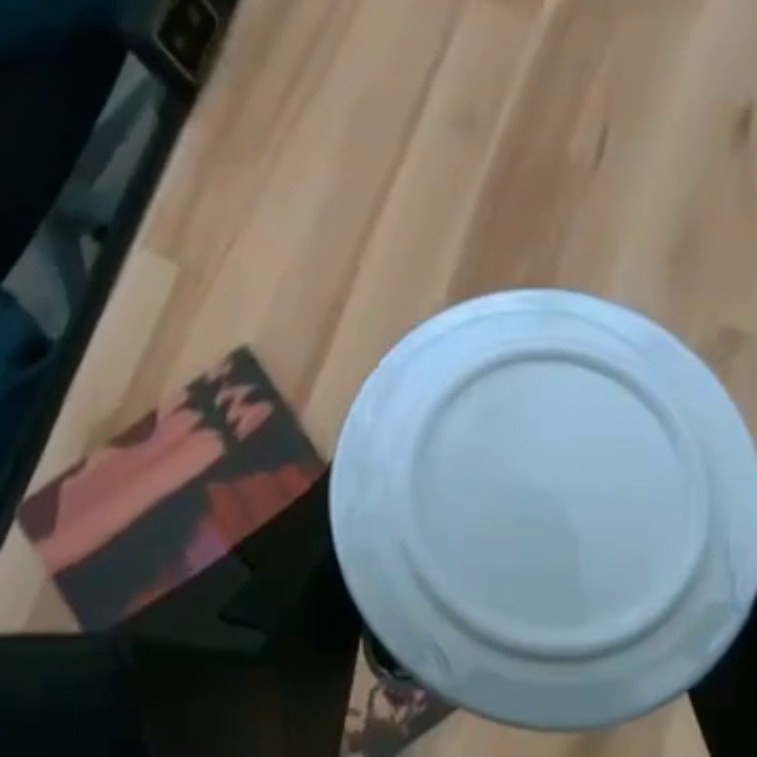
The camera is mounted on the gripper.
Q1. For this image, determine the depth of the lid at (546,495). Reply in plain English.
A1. Relative to the camera, the lid at (546,495) sits at a depth of 6.6 cm.

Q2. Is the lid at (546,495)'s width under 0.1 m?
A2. Yes

